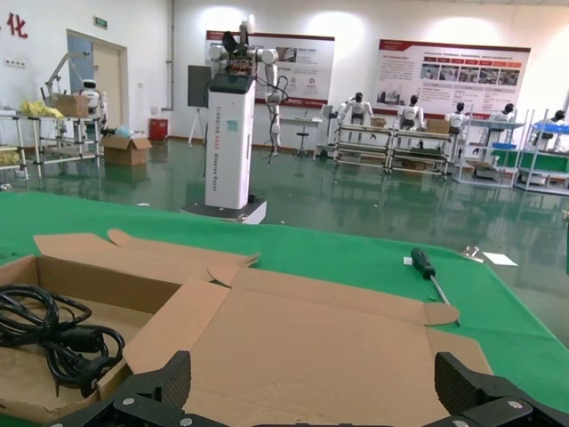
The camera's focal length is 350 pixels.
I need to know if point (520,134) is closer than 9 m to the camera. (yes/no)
yes

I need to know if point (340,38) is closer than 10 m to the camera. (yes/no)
yes

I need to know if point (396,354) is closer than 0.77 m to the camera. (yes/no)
yes

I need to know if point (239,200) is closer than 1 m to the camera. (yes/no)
no

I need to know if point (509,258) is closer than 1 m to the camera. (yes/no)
no

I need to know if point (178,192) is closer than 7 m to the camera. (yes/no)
yes

